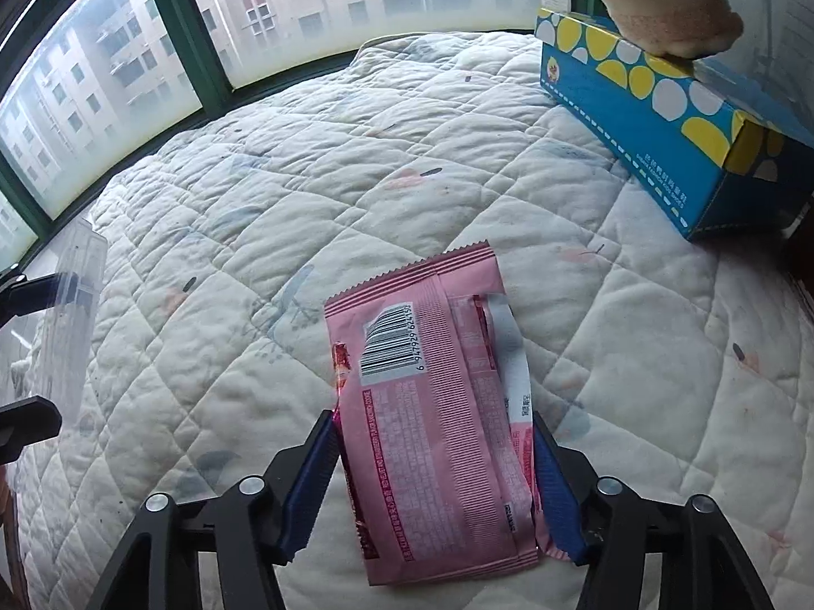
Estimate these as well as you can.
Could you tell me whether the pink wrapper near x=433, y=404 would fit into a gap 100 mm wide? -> Yes.
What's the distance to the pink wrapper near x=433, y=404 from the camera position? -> 114 mm.
